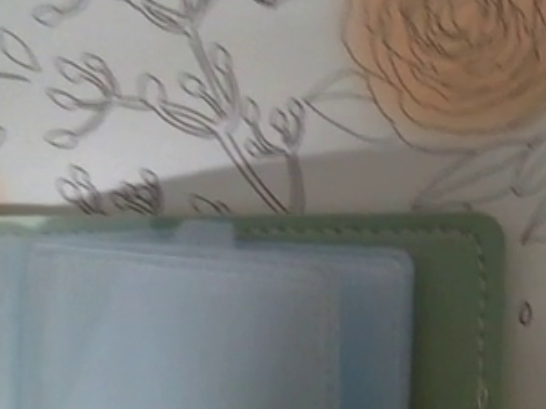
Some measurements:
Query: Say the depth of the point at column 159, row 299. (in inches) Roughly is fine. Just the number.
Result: 5
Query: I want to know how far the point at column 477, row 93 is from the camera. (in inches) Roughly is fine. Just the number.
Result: 4
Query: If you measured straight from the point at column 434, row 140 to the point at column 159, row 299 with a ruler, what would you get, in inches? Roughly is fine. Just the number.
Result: 2
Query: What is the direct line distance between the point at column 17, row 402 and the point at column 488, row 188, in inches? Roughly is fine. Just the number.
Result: 4
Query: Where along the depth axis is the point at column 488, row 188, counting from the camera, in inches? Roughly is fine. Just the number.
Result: 4
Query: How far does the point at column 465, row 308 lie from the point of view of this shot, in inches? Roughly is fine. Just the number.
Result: 4
